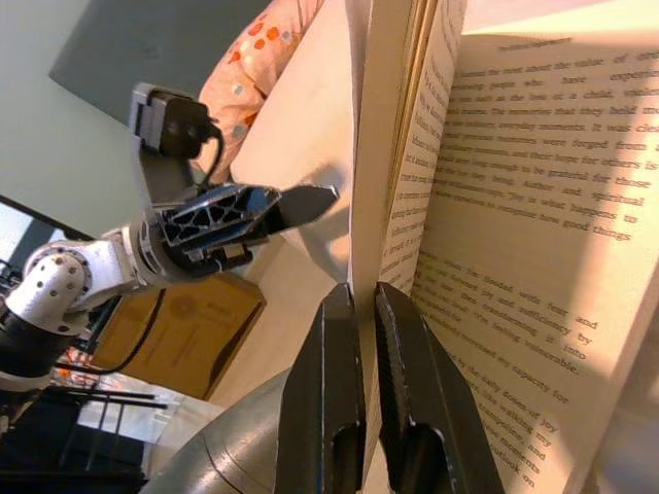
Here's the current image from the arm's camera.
(1) what is distance of the surface at (307, 396) to the camera
[metres] No need to be exact. Reply in plain English.
Solution: The depth of the surface at (307, 396) is 0.07 m.
(2) Say the depth of the surface at (199, 215). [metres] No need to be exact. Reply in plain English.
Solution: The estimated depth of the surface at (199, 215) from the camera is 0.26 m.
(3) Depth reading at the surface at (600, 122) (metres)? No need to be exact. Reply in plain English.
Solution: Relative to the camera, the surface at (600, 122) sits at a depth of 0.15 m.
(4) The surface at (373, 166) — depth (metres)? No need to be exact. Reply in plain English.
Solution: Along the camera's viewing axis, the surface at (373, 166) is 0.09 m out.
(5) What's the depth to the surface at (576, 306) (metres)? No need to be exact. Reply in plain English.
Solution: The range from the camera to the surface at (576, 306) is 0.13 m.
(6) From where this photo was taken, how far away is the surface at (162, 193) (metres)? No need to be exact. Reply in plain English.
Solution: The range from the camera to the surface at (162, 193) is 0.28 m.
(7) Camera-to-surface at (577, 369) range (metres)? No need to be exact. Reply in plain English.
Solution: The image puts the surface at (577, 369) at a depth of 0.13 m.
